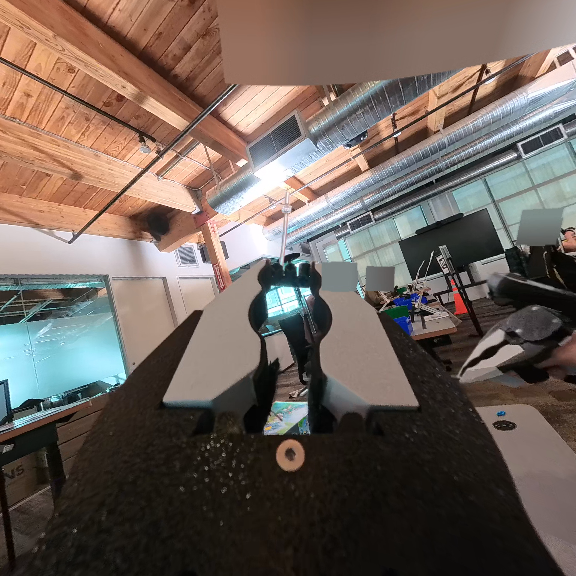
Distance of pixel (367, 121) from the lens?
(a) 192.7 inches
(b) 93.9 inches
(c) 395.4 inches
b
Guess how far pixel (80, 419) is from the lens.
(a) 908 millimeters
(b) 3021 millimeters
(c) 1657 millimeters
b
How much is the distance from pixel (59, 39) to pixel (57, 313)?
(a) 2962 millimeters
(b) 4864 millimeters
a
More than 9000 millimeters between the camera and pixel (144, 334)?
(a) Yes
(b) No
b
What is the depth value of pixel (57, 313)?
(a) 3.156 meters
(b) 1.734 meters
a
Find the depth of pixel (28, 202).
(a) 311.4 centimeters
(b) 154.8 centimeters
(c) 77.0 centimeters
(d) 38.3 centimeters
a
